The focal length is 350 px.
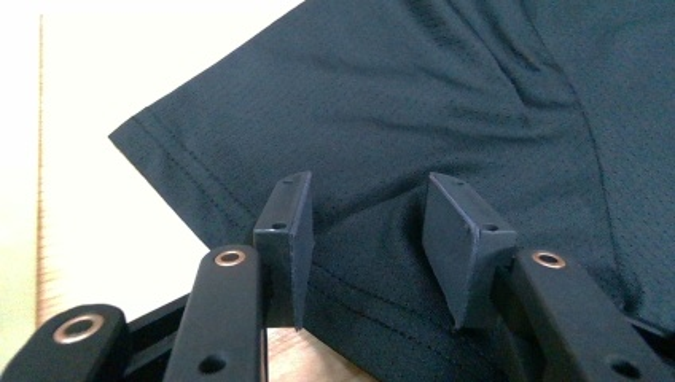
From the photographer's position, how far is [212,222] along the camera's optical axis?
0.374 feet

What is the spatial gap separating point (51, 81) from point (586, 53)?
0.719ft

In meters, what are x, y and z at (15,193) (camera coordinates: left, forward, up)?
(0.115, 0.123, -0.001)

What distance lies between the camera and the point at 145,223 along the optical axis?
0.116m

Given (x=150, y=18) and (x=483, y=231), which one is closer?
(x=483, y=231)

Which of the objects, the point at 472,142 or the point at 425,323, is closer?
the point at 425,323

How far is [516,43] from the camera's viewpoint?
13.8cm

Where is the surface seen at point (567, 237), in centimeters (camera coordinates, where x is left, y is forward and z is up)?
(-6.4, 9.6, -1.3)

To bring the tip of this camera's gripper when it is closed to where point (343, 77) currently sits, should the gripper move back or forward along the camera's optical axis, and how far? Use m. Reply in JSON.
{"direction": "forward", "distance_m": 0.023}

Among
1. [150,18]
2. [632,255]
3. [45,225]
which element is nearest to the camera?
[632,255]

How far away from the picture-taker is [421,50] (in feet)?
0.459

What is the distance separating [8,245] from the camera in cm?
11.5

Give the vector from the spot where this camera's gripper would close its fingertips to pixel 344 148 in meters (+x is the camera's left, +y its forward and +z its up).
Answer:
(0.007, 0.011, 0.023)

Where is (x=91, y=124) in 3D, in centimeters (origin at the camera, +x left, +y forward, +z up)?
(9.6, 13.3, 2.6)

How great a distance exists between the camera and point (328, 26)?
0.481ft

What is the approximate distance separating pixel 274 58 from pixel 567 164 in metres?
0.116

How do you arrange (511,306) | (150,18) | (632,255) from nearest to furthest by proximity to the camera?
(511,306) < (632,255) < (150,18)

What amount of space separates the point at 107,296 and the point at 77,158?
56 millimetres

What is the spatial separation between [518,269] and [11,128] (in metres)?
0.179

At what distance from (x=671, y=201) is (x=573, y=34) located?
78mm

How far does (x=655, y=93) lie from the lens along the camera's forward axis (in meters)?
0.130

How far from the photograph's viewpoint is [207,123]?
0.424ft

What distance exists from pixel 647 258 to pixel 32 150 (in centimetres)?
20.5

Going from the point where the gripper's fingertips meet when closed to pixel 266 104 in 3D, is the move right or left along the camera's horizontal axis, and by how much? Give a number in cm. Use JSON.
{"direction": "left", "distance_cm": 3.7}

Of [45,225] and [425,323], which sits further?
[45,225]

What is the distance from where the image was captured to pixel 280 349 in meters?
0.099

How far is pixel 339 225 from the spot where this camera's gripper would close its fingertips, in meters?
0.015
